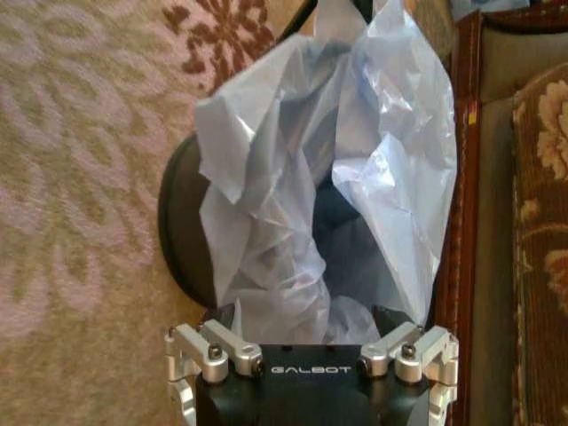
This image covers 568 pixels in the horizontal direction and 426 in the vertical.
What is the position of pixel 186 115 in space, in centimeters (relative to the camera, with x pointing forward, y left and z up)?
(44.6, 15.4, 12.0)

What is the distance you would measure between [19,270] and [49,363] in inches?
3.38

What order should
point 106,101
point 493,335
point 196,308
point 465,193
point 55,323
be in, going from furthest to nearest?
point 465,193 → point 493,335 → point 196,308 → point 106,101 → point 55,323

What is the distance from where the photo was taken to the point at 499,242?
26.39 inches

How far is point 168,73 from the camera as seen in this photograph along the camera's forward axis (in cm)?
43.2

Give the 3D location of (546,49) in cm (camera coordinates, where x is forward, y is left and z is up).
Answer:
(74.0, -66.8, 32.9)

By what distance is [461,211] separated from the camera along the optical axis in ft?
2.46

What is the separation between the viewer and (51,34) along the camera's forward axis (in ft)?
1.13

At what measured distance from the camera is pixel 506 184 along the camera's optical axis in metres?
0.70

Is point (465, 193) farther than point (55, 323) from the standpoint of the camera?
Yes

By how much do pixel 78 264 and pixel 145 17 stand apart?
0.27 meters

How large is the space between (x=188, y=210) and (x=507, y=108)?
0.84 metres

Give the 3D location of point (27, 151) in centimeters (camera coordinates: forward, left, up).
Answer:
(32.5, 29.4, 5.8)

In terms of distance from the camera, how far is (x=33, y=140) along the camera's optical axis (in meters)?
0.33

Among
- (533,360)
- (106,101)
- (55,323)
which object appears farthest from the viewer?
(533,360)

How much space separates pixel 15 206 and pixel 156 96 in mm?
194

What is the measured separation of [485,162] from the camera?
0.75 m

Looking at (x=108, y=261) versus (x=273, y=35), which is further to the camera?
(x=273, y=35)

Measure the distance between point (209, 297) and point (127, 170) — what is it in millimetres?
173

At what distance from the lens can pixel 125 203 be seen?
0.39 m

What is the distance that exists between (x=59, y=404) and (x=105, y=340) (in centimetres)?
6.5

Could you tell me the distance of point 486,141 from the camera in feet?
2.53
